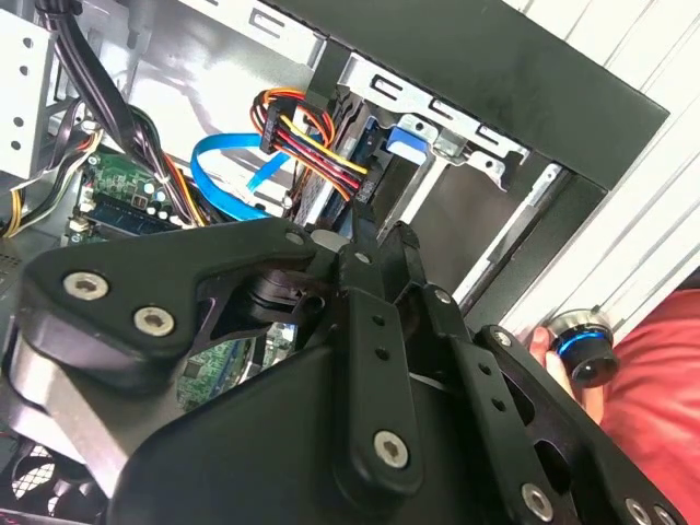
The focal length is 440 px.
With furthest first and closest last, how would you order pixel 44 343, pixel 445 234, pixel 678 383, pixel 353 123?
pixel 678 383, pixel 445 234, pixel 353 123, pixel 44 343

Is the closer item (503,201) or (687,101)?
(503,201)

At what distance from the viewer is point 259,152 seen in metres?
0.341

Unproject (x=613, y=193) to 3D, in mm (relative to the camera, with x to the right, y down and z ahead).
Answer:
(233, -59, 378)

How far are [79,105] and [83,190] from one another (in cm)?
11.3

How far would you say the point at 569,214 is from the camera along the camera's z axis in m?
0.186

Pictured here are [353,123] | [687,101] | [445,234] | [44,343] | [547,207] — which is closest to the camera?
[44,343]

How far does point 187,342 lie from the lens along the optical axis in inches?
2.66

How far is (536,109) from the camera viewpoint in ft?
0.533

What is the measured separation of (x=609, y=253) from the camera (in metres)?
0.411

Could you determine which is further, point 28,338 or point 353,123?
point 353,123

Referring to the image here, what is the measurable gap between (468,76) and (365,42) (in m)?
0.039

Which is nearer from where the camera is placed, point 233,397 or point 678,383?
point 233,397

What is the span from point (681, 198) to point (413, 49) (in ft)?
1.189

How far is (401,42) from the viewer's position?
5.85 inches

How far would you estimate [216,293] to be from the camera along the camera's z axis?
89mm

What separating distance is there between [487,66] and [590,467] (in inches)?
5.12

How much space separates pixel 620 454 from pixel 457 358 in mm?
38

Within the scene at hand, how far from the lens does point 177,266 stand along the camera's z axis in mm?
81

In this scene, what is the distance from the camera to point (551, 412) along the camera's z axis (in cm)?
9.9

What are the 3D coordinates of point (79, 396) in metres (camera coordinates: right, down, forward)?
(-0.039, 0.020, 0.063)

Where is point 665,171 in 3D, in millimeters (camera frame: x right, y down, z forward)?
(273, -77, 369)

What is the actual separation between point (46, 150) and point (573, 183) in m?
0.283
